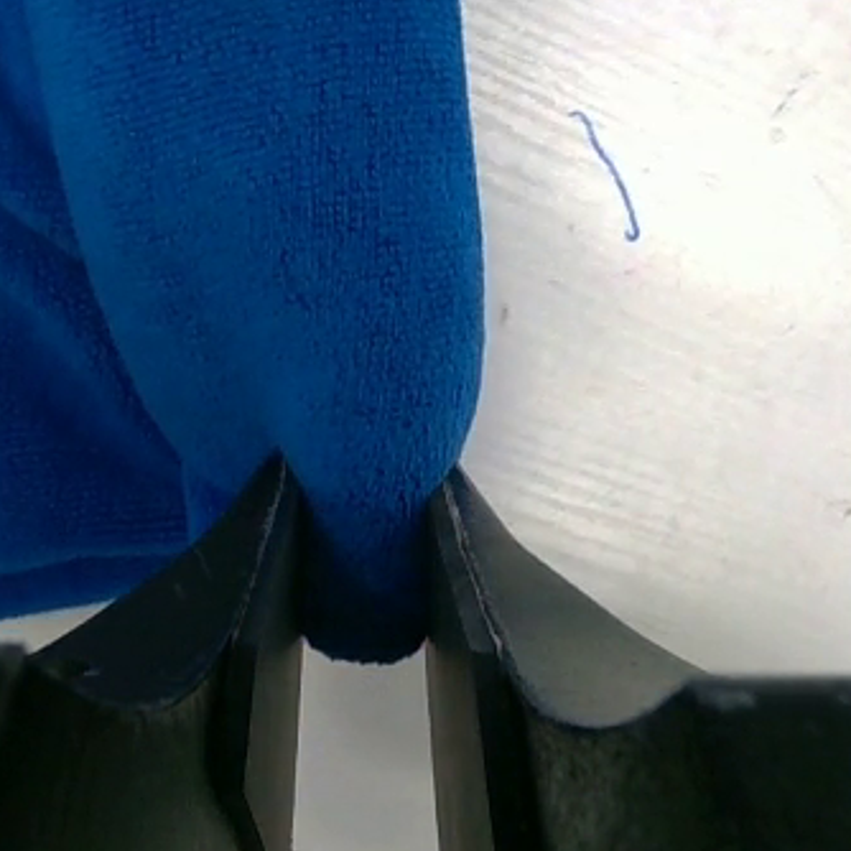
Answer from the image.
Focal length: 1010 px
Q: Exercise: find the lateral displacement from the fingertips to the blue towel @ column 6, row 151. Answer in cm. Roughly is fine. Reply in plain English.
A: About 6 centimetres left.
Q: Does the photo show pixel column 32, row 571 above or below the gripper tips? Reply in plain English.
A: In the photo, pixel column 32, row 571 is below the gripper tips.
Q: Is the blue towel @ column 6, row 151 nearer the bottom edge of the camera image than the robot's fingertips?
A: No.
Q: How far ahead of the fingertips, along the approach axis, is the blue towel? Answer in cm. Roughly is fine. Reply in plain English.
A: About 5 centimetres.
